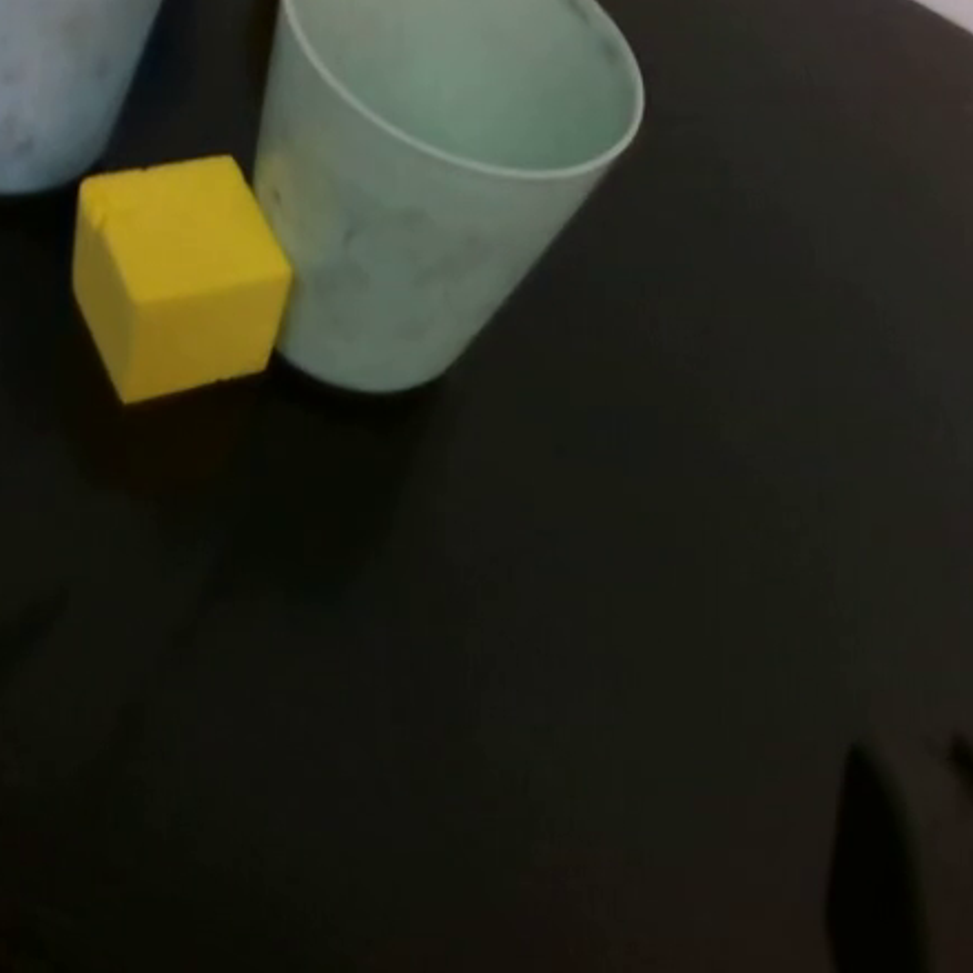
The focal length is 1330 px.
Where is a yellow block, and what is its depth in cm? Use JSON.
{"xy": [178, 278], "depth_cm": 29.1}
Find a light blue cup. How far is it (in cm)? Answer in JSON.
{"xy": [1, 21], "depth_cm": 28.8}
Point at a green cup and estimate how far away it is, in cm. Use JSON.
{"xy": [433, 154], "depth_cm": 26.0}
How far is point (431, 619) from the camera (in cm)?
30.6
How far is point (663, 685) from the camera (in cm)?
31.7
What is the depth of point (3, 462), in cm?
29.1
